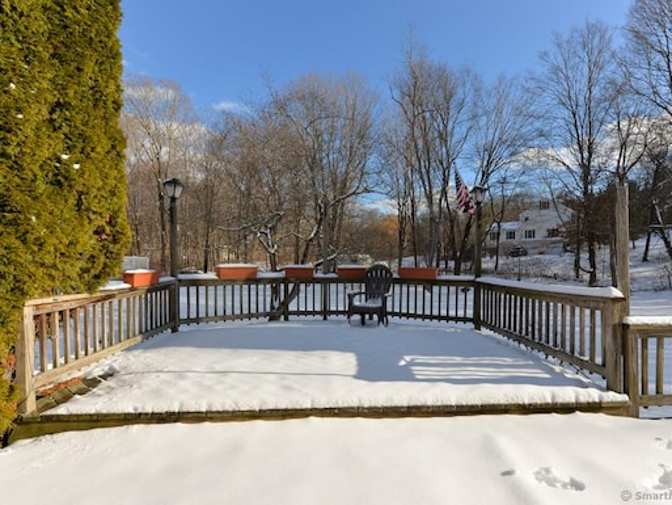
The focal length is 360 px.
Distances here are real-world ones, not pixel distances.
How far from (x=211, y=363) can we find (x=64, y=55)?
111 inches

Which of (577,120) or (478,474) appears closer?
(478,474)

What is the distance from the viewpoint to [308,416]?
2518mm

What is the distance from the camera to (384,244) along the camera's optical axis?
2776 centimetres

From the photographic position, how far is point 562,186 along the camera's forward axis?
1584cm

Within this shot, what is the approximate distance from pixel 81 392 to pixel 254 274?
3184mm

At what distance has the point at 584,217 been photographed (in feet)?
48.2

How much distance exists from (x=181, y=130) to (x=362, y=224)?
12.6m

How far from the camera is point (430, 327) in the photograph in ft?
17.6

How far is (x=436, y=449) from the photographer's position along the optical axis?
2151 millimetres

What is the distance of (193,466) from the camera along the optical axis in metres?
2.04

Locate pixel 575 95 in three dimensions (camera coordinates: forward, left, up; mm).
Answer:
(14647, -9824, 6440)

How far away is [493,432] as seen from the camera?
2.33 metres

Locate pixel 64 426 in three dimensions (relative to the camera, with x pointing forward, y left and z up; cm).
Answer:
(248, 185, -119)

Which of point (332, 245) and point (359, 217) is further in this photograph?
point (359, 217)

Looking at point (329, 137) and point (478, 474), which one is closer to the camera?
point (478, 474)

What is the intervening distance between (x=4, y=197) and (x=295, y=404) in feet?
7.48

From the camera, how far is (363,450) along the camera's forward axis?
2.15m

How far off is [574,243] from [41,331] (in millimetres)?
20135

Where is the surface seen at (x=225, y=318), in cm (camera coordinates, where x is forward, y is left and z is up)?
(571, 174, -103)

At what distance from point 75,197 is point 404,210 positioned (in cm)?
1903

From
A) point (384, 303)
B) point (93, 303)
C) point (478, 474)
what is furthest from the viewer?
point (384, 303)

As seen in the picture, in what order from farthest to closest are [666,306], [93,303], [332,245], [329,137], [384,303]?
[332,245], [329,137], [666,306], [384,303], [93,303]
